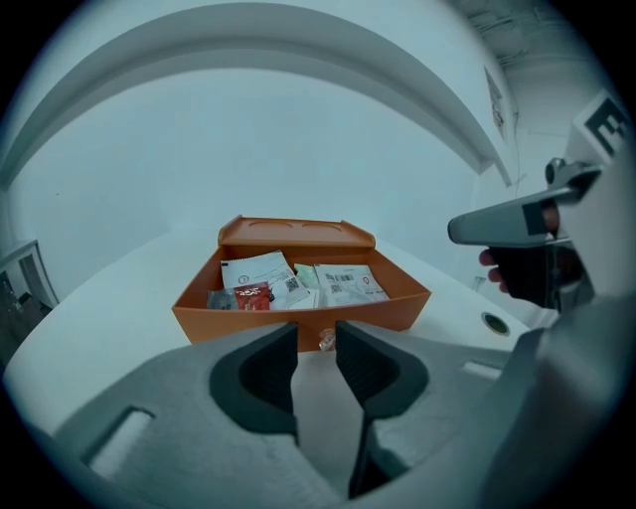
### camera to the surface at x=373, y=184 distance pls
About 48cm

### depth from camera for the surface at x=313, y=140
About 38cm

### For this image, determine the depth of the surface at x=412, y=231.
About 63cm

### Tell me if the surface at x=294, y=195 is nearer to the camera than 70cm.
Yes

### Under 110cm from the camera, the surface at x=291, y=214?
Yes

